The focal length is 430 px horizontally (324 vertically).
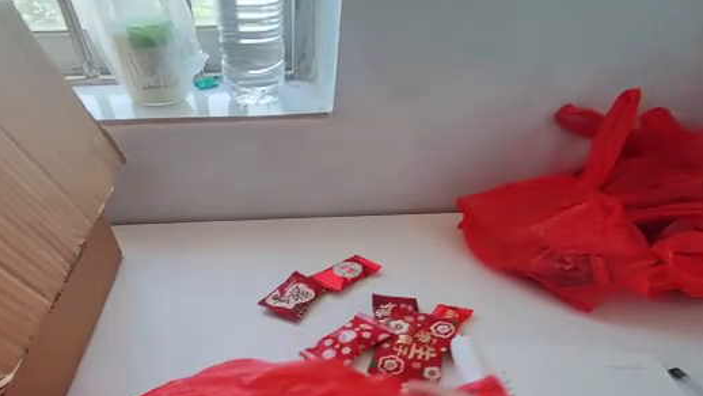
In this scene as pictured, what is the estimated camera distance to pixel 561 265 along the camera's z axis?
42.0 centimetres

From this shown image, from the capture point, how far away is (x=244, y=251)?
495 mm

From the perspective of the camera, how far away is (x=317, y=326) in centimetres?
36.7

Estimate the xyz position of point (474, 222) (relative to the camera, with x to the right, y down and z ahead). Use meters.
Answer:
(0.130, 0.040, 0.499)

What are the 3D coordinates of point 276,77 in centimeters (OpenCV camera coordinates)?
(-8.5, -16.2, 51.4)

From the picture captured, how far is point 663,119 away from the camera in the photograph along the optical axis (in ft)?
1.772

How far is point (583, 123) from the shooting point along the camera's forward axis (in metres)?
0.526

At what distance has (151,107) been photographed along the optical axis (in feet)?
1.623

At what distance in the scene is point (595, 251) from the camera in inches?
16.51

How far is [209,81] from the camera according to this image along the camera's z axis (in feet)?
1.808

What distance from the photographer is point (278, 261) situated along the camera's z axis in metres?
0.497

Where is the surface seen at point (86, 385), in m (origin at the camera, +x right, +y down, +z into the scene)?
(-0.204, 0.185, 0.268)
